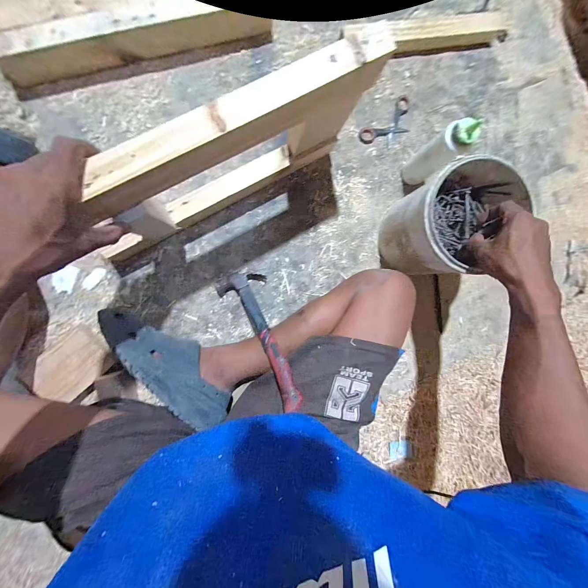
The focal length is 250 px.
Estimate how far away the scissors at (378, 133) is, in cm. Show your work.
Edges: (360, 142), (409, 101)
Physical size across the line of sight: about 14.0 cm
Size in the image = sqrt((409 - 360)^2 + (142 - 101)^2) = 64 px
Distance from the camera = focal length * physical size / size in the image = 250 * 14.0 / 64 = 54.7 cm
